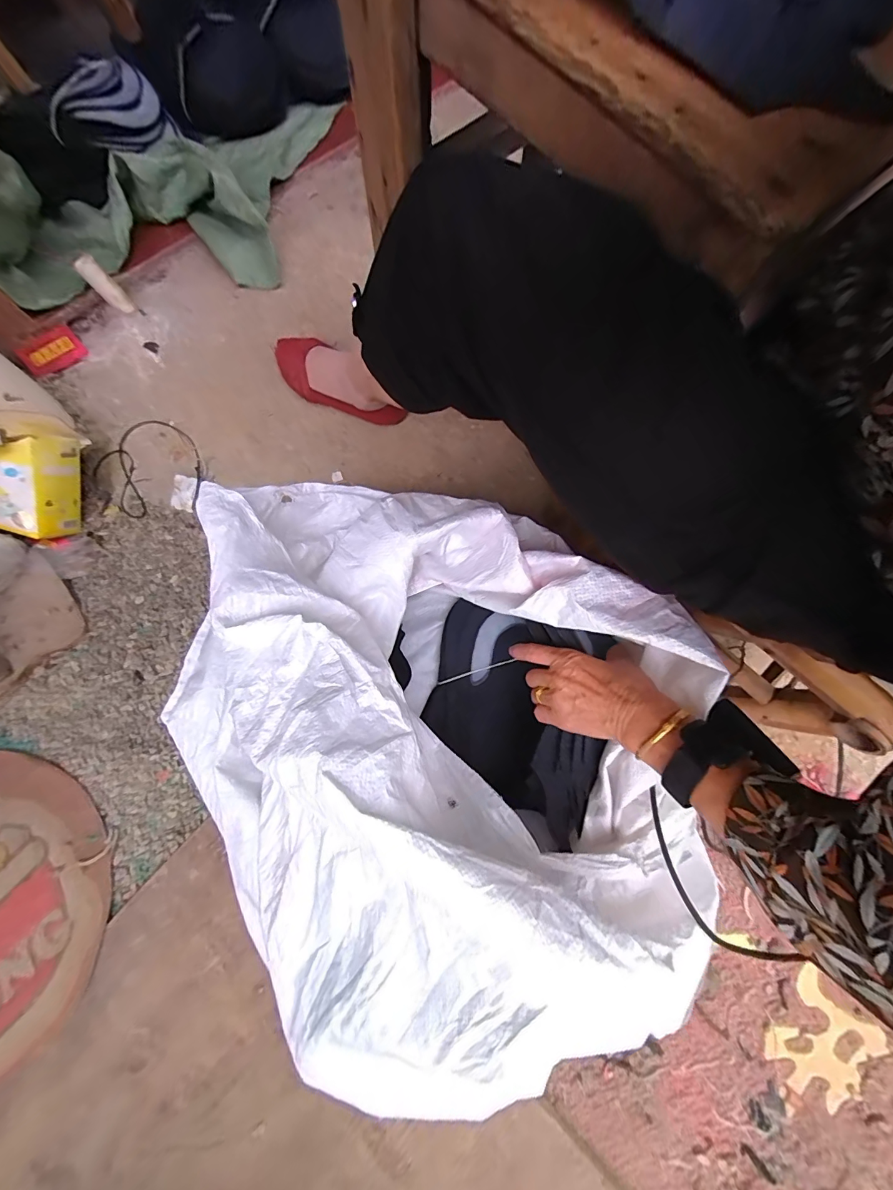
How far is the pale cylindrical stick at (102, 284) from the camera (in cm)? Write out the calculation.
Opposite edges: (78, 257), (132, 313)
Physical size ≈ 12.3 cm
Size in the image = √((132 − 78)² + (313 − 257)²) = 78 px
Focal length ≈ 410 px
Distance from the camera = focal length × physical size / size in the image = 410 × 12.3 / 78 = 64.7 cm
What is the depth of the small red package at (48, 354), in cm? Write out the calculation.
Opposite edges: (24, 366), (79, 339)
Physical size ≈ 9.9 cm
Size in the image = √((79 − 24)² + (366 − 339)²) = 61 px
Distance from the camera = focal length × physical size / size in the image = 410 × 9.9 / 61 = 66.5 cm
